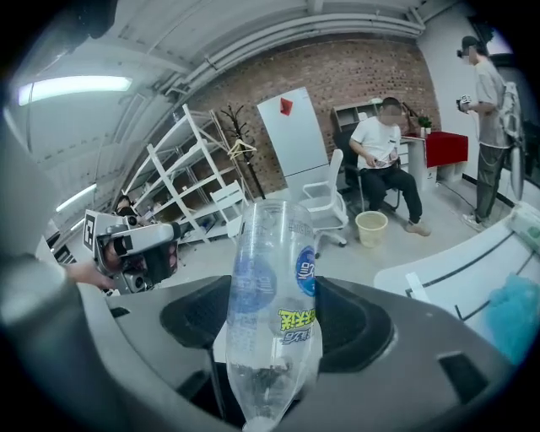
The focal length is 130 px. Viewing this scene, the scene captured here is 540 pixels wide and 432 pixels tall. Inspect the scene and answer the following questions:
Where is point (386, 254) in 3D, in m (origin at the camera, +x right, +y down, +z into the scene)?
(0.991, 0.326, 0.841)

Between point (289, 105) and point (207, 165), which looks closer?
point (289, 105)

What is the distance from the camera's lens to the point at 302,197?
1518 mm

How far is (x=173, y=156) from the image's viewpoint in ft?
6.781

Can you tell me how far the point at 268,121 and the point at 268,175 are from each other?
0.978 metres

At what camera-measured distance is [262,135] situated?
1741mm

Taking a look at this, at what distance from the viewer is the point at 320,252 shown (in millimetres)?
1188

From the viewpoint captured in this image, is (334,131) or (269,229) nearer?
(269,229)

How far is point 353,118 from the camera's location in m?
1.345

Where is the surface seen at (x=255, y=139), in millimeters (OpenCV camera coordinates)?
(-235, -1179, 1788)

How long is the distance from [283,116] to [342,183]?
1.355m

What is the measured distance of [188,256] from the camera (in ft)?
6.939

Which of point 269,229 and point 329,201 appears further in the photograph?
point 329,201

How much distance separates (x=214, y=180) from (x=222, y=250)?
4.216 feet

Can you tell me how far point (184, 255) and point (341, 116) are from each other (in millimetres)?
3571

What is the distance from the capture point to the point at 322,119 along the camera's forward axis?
1.476 m

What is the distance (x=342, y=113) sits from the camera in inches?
52.77
